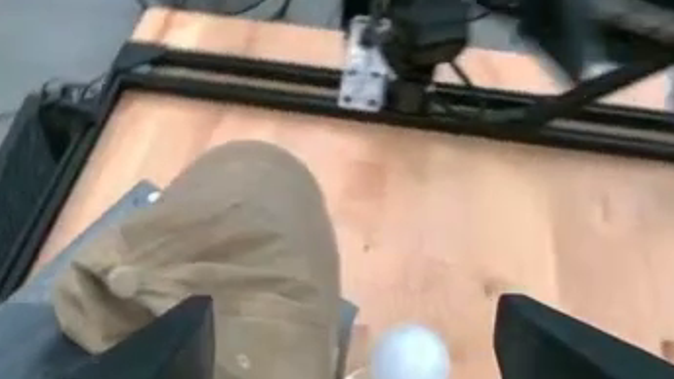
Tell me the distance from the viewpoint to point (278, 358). Roughly 34.3 centimetres.
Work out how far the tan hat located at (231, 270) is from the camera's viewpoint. Roughly 35.8 centimetres.
